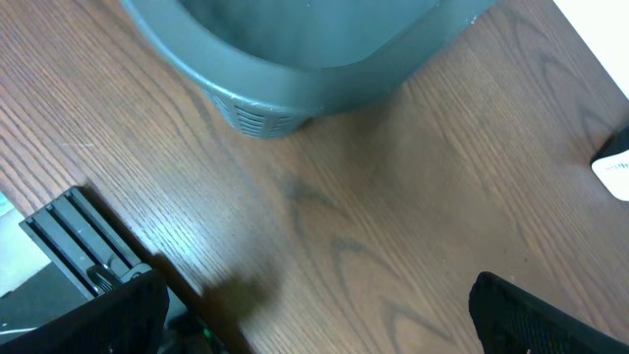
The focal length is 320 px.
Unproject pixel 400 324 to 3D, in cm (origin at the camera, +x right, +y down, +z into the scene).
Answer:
(10.8, 19.0, 41.1)

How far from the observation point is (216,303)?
367 mm

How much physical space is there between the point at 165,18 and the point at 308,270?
0.32m

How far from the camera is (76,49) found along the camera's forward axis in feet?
1.20

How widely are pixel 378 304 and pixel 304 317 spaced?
9.8 cm

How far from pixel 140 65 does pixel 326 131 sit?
24.1cm

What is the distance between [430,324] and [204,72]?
42.3cm

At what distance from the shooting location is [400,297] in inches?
16.37

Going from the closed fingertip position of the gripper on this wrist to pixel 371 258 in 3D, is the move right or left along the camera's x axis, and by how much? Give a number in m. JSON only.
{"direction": "right", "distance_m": 0.072}

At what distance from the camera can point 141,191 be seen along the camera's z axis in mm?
364

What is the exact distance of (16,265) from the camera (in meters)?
0.33

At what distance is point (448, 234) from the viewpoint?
44.2 centimetres

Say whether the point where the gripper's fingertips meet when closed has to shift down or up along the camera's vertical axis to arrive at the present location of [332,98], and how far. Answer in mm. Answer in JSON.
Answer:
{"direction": "up", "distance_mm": 69}

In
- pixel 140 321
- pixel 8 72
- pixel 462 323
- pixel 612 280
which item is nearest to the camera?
pixel 140 321

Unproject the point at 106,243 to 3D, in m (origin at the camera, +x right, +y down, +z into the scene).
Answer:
(-0.223, 0.070, 0.335)

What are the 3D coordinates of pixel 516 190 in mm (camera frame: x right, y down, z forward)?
(300, 19, 476)

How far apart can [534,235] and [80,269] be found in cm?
59.0

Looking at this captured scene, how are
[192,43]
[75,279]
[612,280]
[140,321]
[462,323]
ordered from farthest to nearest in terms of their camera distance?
[612,280]
[462,323]
[75,279]
[192,43]
[140,321]

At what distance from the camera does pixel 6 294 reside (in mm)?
321

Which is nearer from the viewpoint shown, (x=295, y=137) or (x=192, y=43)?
(x=192, y=43)

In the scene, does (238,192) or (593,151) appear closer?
(238,192)

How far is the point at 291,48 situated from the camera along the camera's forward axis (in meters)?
0.36

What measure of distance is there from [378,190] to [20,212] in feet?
1.34

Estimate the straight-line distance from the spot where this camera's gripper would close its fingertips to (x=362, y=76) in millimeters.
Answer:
98

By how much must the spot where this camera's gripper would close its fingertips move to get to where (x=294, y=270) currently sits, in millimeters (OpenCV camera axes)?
(-27, 81, 295)

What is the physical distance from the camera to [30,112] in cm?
34.9

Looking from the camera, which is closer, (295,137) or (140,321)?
(140,321)
